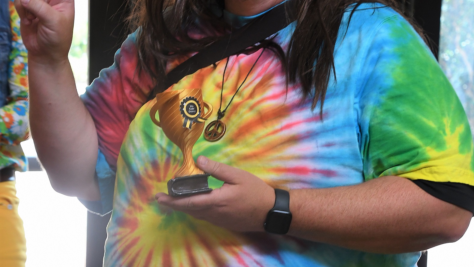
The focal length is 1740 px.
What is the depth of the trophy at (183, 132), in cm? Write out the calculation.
Opposite edges: (180, 90), (183, 196)
Physical size ≈ 16.8 cm
Size in pixels = √((183 - 180)² + (196 - 90)²) = 106 px
Depth = focal length · physical size / size in pixels = 1740 · 16.8 / 106 = 275.8 cm
